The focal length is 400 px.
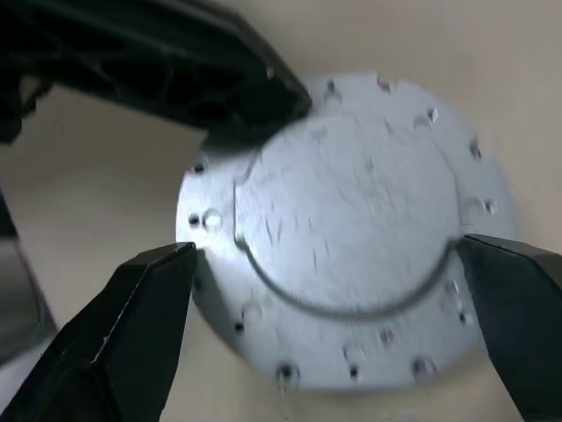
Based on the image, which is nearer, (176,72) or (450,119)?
(176,72)

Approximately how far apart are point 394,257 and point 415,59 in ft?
0.29

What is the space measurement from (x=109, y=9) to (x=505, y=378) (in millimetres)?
104

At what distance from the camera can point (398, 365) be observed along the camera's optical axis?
9.4cm

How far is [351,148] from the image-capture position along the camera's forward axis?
4.10 inches

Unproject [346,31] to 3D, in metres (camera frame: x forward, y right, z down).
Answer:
(0.153, 0.025, -0.069)

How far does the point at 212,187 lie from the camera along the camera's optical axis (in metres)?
0.10

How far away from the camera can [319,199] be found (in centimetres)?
10.1

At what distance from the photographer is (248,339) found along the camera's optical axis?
9.5 centimetres

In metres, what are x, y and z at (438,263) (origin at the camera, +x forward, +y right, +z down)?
(0.097, 0.038, 0.013)

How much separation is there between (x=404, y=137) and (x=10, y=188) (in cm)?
13.3

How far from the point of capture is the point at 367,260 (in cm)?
9.7

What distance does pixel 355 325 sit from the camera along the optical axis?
95mm

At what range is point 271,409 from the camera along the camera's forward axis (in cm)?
11.6
